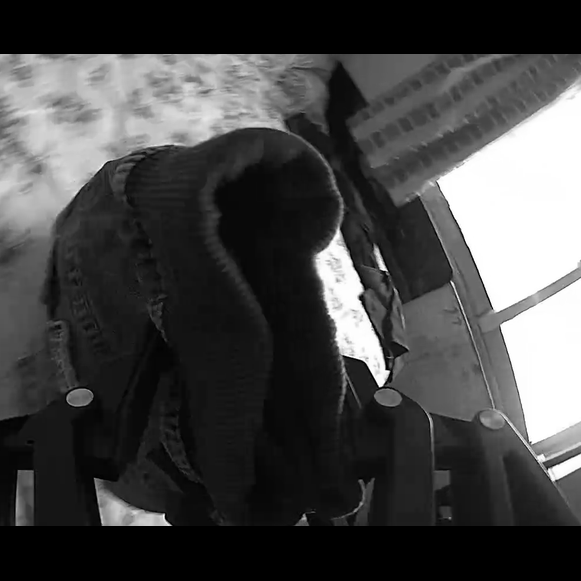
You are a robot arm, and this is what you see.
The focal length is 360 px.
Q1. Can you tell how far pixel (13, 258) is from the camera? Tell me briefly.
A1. 18.9 centimetres from the camera.

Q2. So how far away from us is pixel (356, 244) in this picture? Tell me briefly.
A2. About 77.9 centimetres.

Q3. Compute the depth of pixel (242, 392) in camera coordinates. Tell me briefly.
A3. I'd estimate 8.0 centimetres.

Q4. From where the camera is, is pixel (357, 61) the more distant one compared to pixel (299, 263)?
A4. Yes

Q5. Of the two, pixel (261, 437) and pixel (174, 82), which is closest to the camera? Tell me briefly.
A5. Pixel (261, 437) is closest.

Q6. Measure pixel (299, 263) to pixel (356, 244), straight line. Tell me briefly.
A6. Best guess: 71.7 centimetres.

